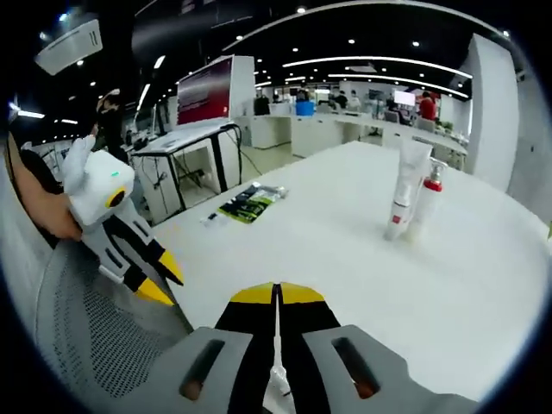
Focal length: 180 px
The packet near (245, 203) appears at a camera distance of 44.5 cm.
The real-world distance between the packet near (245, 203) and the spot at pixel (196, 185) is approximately 207.8 cm.
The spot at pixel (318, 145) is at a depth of 273.9 cm.
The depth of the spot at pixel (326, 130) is 253.9 cm.
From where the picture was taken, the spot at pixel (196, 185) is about 225.0 cm away.
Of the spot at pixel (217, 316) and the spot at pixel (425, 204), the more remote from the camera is the spot at pixel (425, 204).
